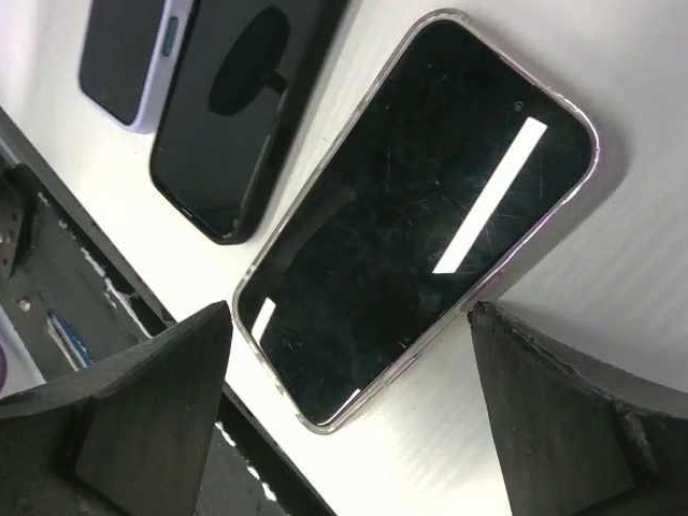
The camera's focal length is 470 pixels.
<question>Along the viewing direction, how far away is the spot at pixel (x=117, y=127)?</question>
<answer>roughly 268 mm</answer>
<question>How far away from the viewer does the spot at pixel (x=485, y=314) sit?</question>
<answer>roughly 137 mm</answer>
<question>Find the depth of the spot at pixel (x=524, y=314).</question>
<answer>roughly 142 mm</answer>
